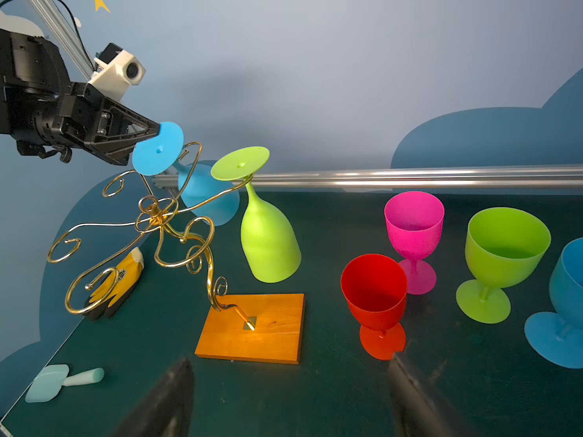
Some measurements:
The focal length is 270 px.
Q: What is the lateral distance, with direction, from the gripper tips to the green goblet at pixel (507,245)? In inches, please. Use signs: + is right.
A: 12.6
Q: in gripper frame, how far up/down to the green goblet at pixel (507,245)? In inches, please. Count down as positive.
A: 4.6
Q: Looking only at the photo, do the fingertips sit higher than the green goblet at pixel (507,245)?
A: no
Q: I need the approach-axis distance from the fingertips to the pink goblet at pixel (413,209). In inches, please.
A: 13.5
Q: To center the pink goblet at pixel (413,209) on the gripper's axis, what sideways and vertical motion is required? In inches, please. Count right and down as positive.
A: (8.7, 4.1)
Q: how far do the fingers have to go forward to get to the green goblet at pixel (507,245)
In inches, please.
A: 10.1
